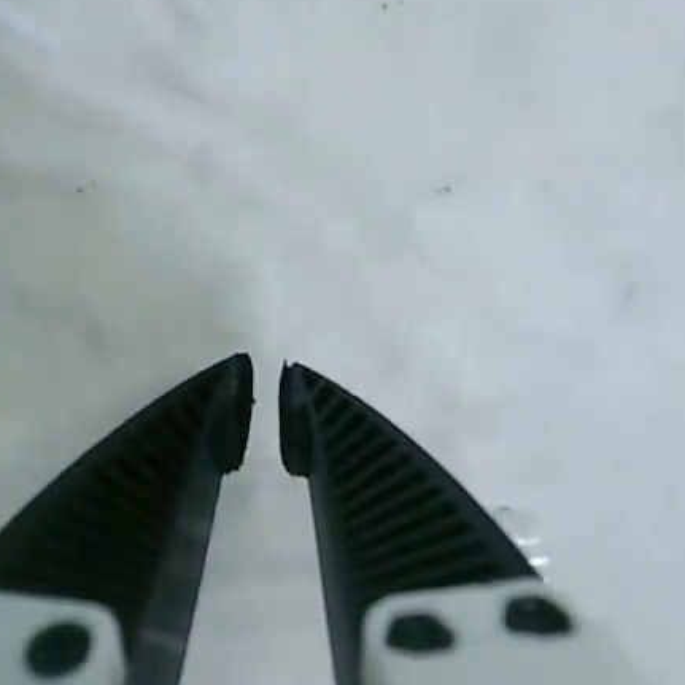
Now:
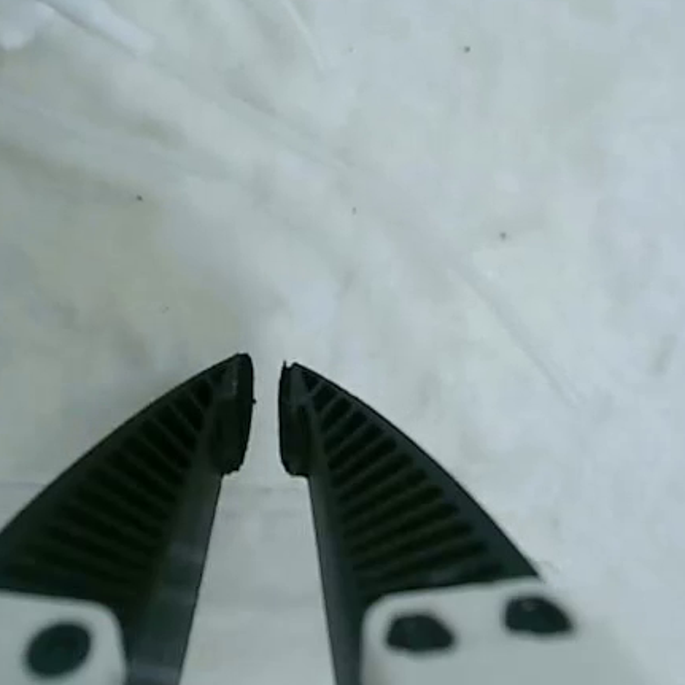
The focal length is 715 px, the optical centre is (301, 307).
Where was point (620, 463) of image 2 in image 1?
[600, 405]
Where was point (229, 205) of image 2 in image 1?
[175, 190]
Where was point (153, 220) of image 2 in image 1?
[102, 212]
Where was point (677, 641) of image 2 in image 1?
[680, 577]
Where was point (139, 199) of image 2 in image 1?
[86, 194]
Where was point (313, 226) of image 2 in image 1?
[262, 201]
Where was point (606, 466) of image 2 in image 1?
[585, 409]
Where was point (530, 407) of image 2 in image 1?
[501, 358]
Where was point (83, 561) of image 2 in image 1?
on the gripper
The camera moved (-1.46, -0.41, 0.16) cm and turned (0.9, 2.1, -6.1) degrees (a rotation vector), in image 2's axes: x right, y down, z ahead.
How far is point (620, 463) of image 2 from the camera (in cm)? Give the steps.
In image 1: (600, 405)
Lens distortion: small
Without the rotation = (600, 405) rotated by (-0.9, -2.1, 6.1) degrees = (558, 444)
Parallax in x = 558 − 620 = -62 px
Pixels from centre = 558 − 301 = 257 px
Depth = (focal length × move right − pixels from centre × move ahead) / parallax = (715 × (-1.46) − 257 × 0.16) / (-62) = (-1043.9 − 41.12) / (-62) = -1085.02 / (-62) = 17.5 cm
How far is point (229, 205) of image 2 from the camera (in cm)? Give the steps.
In image 1: (175, 190)
Lens distortion: small
Without the rotation = (175, 190) rotated by (-0.9, -2.1, 6.1) degrees = (161, 187)
Parallax in x = 161 − 229 = -68 px
Pixels from centre = 161 − 301 = -140 px
Depth = (focal length × move right − pixels from centre × move ahead) / parallax = (715 × (-1.46) − (-140) × 0.16) / (-68) = (-1043.9 − (-22.4)) / (-68) = -1021.5 / (-68) = 15.0 cm
